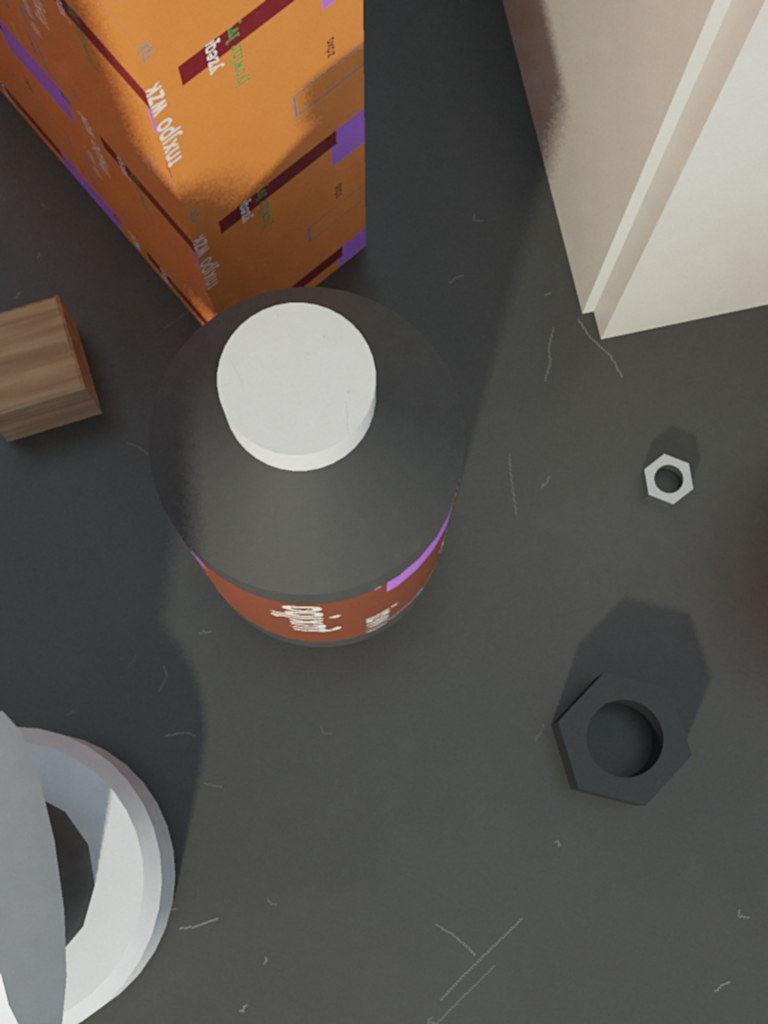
Prompt: dist the nut at pixel (x=660, y=727) to the surface at (x=58, y=834) (mm)? Leave out the unit.
Response: 162

Prompt: Along the viewing direction, how far away is the nut at pixel (x=660, y=727) (mm)? Leave out the unit.
Response: 413

Prompt: How far is the surface at (x=551, y=133) located from the surface at (x=292, y=489) (mm)? Leave out the unit.
Response: 184

Prompt: Find the distance between the surface at (x=599, y=118) and the camera. (in mm) Leave out the unit.
Response: 381

Prompt: Can you tell how far the surface at (x=216, y=963) is from the camera (mm)? Leave out the unit.
Response: 415

Prompt: Depth estimate for the surface at (x=58, y=834), please. (in mm) Leave out the unit.
Response: 361

Prompt: Based on this photo, what's the distance between the surface at (x=216, y=963) and the surface at (x=327, y=549) (mm)? Leave out the unit.
Response: 154

Prompt: The surface at (x=649, y=796) and the surface at (x=599, y=118): distance (mm)? Leave out the unit.
Response: 178

